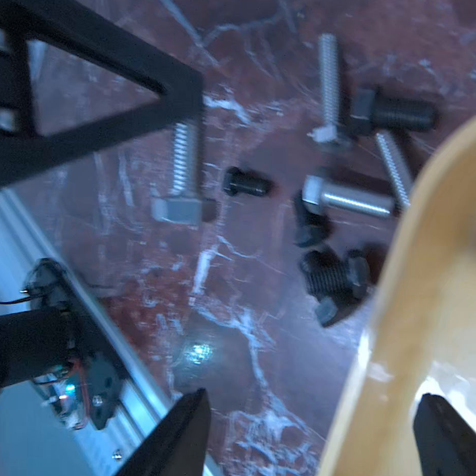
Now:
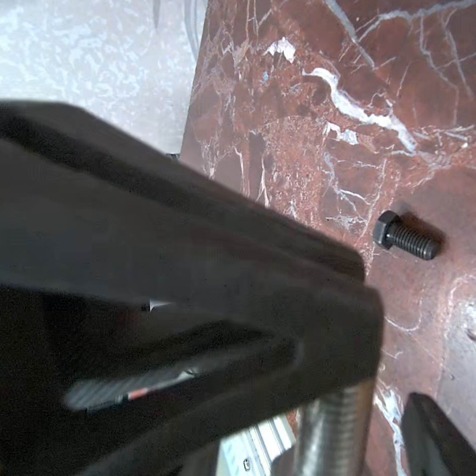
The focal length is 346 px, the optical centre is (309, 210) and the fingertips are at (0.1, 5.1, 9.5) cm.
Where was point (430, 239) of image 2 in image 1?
[262, 180]
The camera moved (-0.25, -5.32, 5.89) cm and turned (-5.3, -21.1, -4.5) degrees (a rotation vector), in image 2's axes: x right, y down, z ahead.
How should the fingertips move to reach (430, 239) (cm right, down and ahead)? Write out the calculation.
Same point in image 1: (262, 180)
Lens distortion: small
With the camera's turn undone = (262, 180) rotated by (5.3, 21.1, 4.5) degrees = (395, 148)
Parallax in y = 148 - 239 = -91 px
Pixels from centre = 148 - 210 = -62 px
Depth = (focal length * move down - pixels from centre * move ahead) / parallax = (346 * (-5.32) - (-62) * 5.89) / (-91) = (-1840.72 - (-365.18)) / (-91) = -1475.54 / (-91) = 16.2 cm
Right of the camera = (x - centre x) * depth / focal length = (430 - 309) * 16.2 / 346 = 5.7 cm
Down from the camera = (y - centre y) * depth / focal length = (239 - 210) * 16.2 / 346 = 1.4 cm
Offset = (right, down, depth) - fingertips = (5.7, 1.4, 16.2) - (0.1, 5.1, 9.5) = (5.6, -3.7, 6.7) cm
Between the fingers? no
